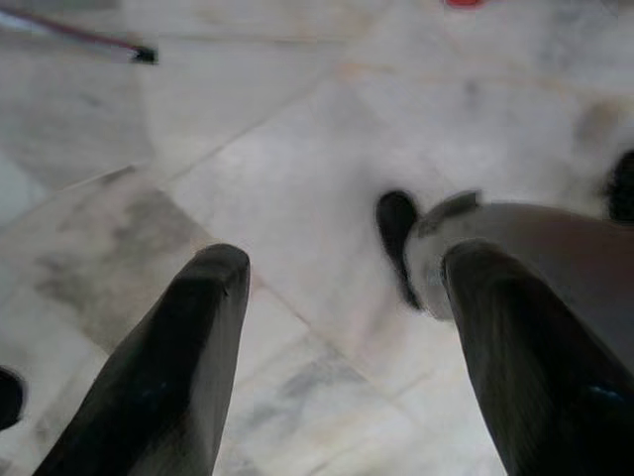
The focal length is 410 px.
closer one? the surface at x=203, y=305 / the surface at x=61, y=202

the surface at x=203, y=305

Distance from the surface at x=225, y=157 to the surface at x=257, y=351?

around 32.7 cm

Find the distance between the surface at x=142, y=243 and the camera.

around 67.0 cm

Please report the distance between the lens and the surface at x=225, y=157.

around 63.2 cm

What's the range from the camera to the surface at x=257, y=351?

around 68.8 cm

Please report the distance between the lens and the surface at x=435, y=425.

around 69.3 cm

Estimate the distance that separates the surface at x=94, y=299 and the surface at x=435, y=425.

around 62.9 cm

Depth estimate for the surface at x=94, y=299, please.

around 69.9 cm

